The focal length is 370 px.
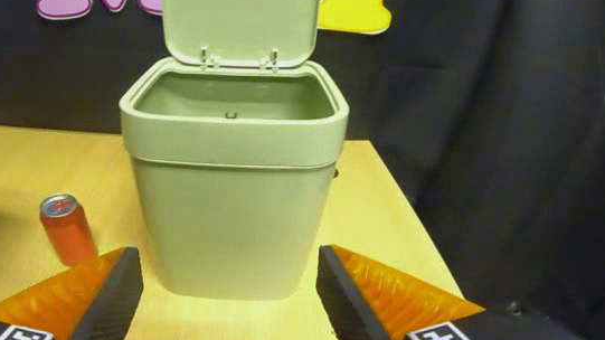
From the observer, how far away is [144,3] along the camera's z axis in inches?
20.52

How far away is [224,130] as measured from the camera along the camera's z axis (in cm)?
28.4

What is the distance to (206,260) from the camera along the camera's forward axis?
1.275 ft

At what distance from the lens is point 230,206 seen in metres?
0.336

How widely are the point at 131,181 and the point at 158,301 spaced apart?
315 millimetres

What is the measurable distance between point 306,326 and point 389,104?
0.569m

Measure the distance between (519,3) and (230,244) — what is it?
73.5cm

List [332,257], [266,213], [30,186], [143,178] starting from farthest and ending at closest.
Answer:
[30,186], [266,213], [143,178], [332,257]

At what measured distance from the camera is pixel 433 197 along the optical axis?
0.932 metres

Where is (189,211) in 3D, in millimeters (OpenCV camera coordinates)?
(-108, 49, 337)

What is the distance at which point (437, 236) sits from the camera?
93.0cm

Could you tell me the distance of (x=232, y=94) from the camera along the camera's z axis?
0.479m

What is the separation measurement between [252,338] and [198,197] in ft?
0.742

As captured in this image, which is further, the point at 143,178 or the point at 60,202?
the point at 60,202

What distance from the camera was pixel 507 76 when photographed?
66.7 centimetres

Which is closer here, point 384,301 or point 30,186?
point 384,301

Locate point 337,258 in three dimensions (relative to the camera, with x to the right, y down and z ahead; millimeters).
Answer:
(15, 41, 143)

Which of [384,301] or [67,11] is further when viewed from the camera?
[67,11]

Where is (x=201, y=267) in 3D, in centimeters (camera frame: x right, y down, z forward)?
(-11.1, 13.4, 39.8)

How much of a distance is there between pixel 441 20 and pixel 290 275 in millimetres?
601

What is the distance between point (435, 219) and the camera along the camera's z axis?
3.059ft

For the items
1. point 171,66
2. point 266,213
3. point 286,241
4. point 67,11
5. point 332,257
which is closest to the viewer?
point 332,257

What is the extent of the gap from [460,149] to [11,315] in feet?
2.933
